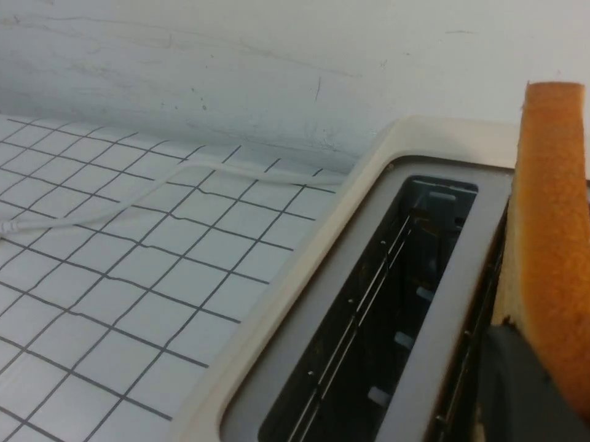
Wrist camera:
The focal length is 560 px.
Question: What's the range from the camera to the spot at pixel (107, 403)? [inches]
Answer: Close to 15.6 in.

Question: Looking from the camera, how much further away is the spot at pixel (131, 161) than the spot at pixel (277, 64)? [inches]
Answer: Close to 6.3 in.

Question: What is the distance between the camera and the spot at pixel (378, 193)? [inches]
Answer: I'd estimate 9.3 in.

Question: How far is the spot at pixel (123, 300) from where the picture was taken? [inches]
Answer: 18.8 in from the camera.

Question: What is the distance between the camera and the spot at pixel (480, 158)? [inches]
Answer: I'd say 9.4 in.

Question: What distance separates the spot at pixel (193, 285) from the camera? [inches]
Answer: That's 18.7 in.

